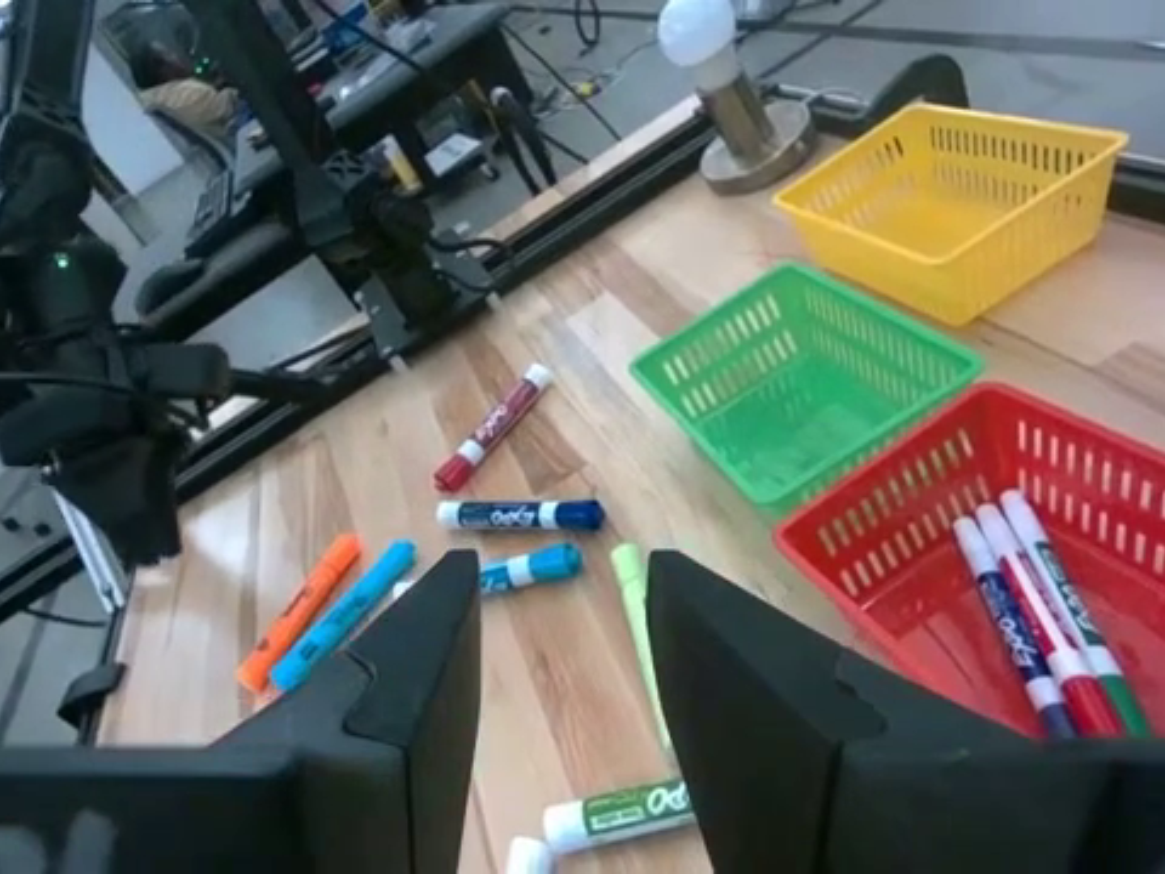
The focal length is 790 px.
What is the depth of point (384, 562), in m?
0.514
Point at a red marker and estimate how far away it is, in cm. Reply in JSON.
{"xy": [450, 477], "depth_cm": 55.1}
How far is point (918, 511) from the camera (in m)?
0.332
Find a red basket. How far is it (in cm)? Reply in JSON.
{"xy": [1151, 523], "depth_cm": 27.5}
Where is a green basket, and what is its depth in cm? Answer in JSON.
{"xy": [802, 375], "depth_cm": 46.1}
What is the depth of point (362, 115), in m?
1.119
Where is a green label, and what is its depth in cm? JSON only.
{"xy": [627, 809], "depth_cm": 31.1}
